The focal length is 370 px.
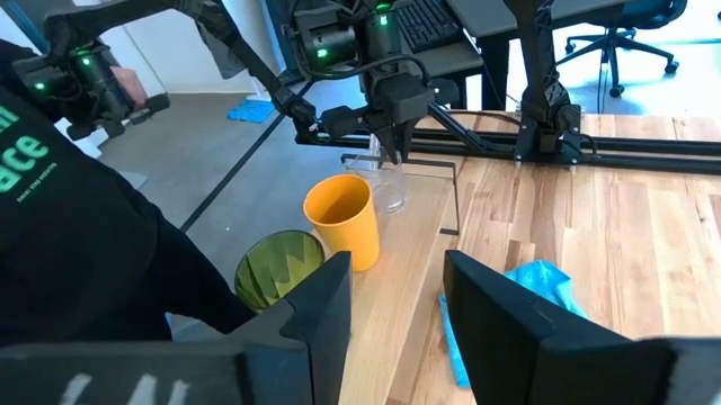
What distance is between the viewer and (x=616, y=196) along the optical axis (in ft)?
2.27

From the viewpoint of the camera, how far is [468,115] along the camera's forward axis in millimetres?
964

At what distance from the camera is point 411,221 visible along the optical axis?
564mm

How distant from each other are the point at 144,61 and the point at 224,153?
1.46 metres

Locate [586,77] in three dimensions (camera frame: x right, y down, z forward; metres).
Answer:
(1.521, -0.890, 2.529)

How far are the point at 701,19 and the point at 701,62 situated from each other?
603 millimetres

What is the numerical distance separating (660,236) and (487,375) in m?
0.72

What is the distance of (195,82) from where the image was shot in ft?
11.45

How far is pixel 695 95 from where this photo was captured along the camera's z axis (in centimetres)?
218.9

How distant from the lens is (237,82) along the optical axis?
341.4cm

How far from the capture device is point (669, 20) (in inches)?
82.74

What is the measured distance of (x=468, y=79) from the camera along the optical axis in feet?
3.71

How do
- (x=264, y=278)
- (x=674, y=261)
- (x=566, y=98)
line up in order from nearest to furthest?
(x=264, y=278) < (x=674, y=261) < (x=566, y=98)

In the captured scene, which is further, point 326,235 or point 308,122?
point 308,122

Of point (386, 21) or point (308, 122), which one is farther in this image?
point (308, 122)

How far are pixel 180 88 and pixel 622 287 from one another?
3.96 metres

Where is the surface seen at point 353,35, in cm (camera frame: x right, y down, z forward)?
(-1.5, -18.6, 40.0)
